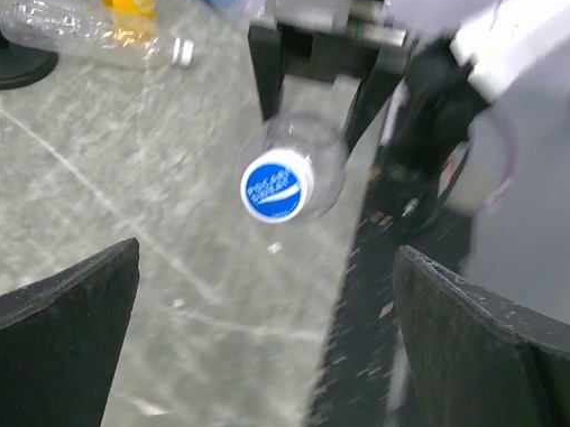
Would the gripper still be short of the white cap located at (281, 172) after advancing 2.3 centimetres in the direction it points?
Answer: yes
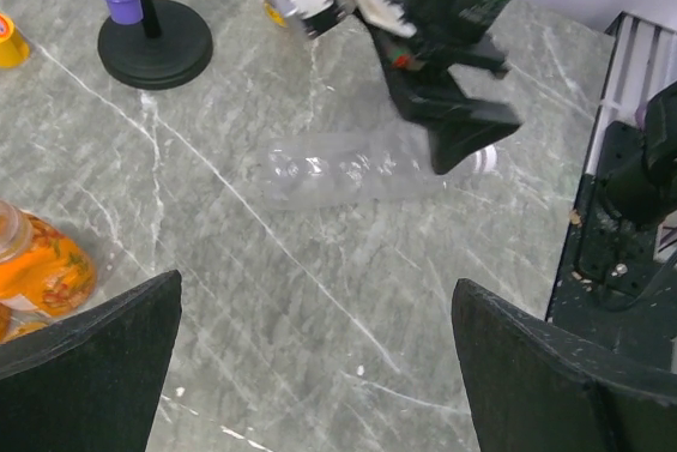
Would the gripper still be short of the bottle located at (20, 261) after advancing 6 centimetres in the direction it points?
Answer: yes
